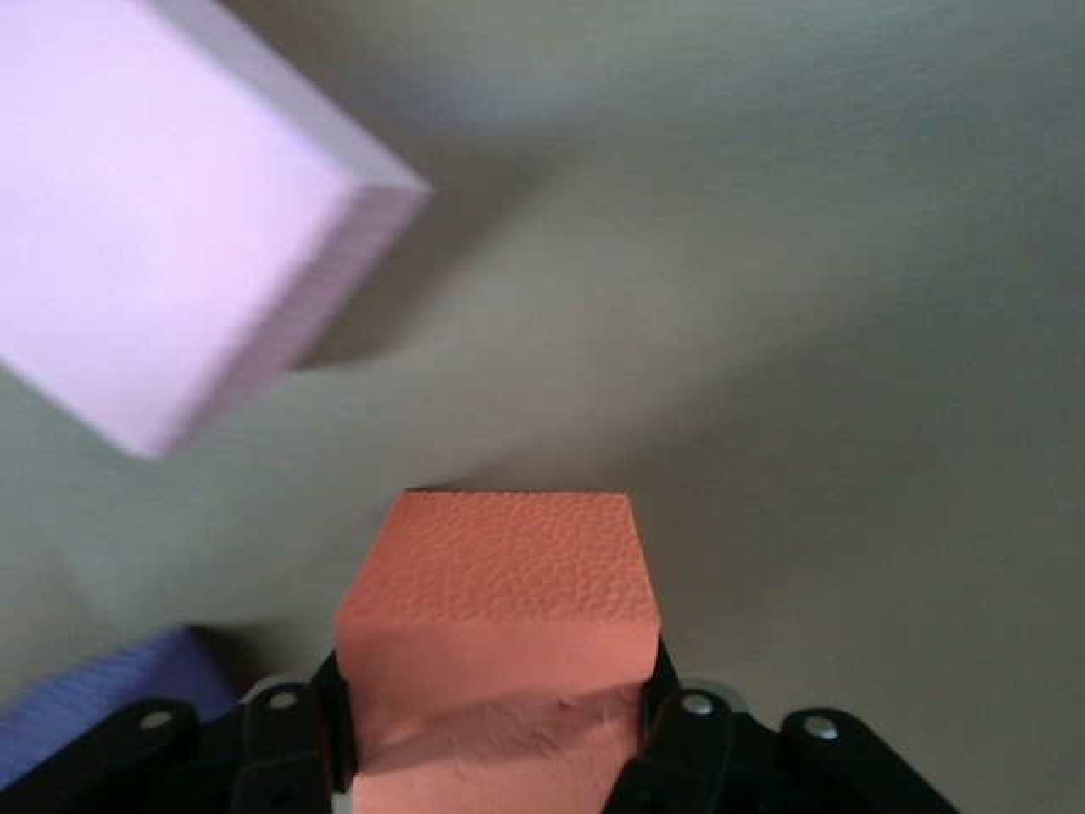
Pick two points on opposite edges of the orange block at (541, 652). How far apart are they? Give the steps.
Real span: about 5.9 cm
Opposite edges: (338, 652), (655, 652)
Apparent span = 655 - 338 = 317 px
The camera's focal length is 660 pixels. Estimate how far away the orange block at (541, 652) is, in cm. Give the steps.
Depth = focal length * real span / apparent span = 660 * 5.9 / 317 = 12.3 cm
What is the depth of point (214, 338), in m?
0.101
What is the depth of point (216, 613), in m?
0.186
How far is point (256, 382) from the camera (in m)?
0.138
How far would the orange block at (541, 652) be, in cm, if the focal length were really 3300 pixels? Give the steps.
Depth = focal length * real span / apparent span = 3300 * 5.9 / 317 = 61.4 cm
